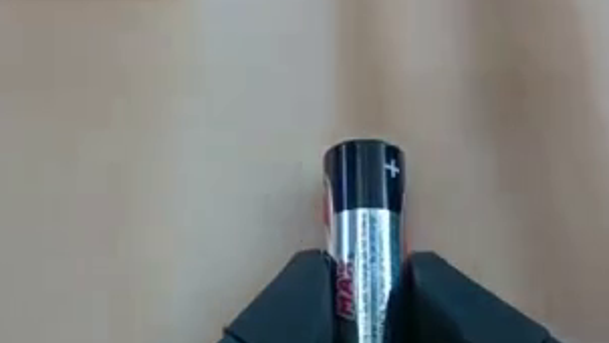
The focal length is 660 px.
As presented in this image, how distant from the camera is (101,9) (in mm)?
119

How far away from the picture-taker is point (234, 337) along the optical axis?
0.245 feet

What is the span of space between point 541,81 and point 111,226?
0.256ft

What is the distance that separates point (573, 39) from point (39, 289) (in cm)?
10.2

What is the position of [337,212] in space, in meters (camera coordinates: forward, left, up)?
(0.091, -0.005, -0.006)

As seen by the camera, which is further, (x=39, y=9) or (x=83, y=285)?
(x=39, y=9)

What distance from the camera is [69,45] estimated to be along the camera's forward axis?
0.116m

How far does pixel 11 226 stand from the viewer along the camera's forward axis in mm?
102

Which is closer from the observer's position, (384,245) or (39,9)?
(384,245)

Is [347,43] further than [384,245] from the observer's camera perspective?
Yes

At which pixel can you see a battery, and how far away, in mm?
(363,281), 86 mm

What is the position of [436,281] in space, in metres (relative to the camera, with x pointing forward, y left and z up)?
(0.092, -0.019, -0.015)

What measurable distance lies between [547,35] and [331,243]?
0.202 ft

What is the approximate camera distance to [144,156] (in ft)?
0.354

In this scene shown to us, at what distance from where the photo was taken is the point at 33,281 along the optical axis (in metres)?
0.099

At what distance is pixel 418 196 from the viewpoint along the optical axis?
0.106 metres

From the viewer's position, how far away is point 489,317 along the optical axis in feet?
0.263
